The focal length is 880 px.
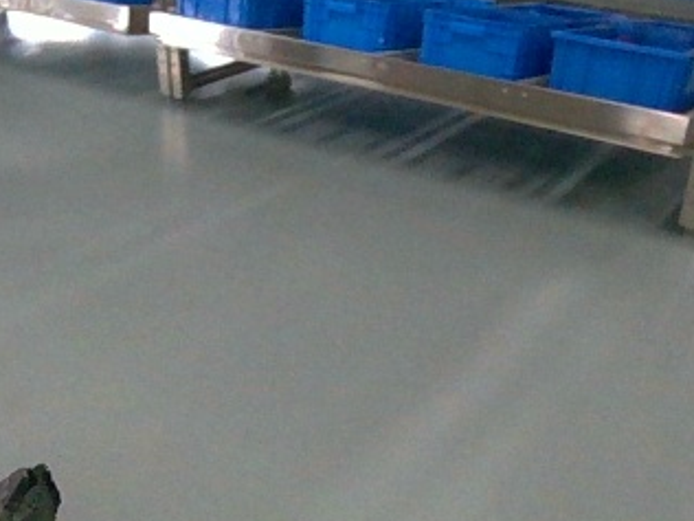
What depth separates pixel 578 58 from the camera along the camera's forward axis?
92.36 inches

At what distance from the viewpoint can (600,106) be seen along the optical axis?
232.5cm

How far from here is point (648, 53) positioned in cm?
223.8

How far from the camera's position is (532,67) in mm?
2550

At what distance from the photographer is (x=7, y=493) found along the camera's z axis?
90mm
